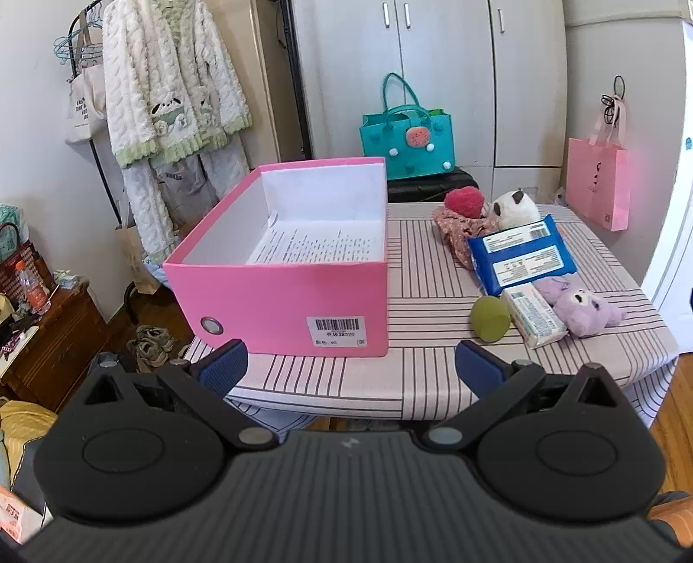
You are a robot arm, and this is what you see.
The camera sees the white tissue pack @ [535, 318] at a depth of 286mm.
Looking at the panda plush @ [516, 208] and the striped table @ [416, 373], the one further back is the panda plush.
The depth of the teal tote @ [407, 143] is 943mm.
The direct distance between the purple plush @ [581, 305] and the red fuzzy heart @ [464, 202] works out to 230mm.
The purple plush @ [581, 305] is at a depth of 265mm.
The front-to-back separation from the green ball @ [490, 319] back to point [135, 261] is 935mm.
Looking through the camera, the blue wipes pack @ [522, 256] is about 352mm away.
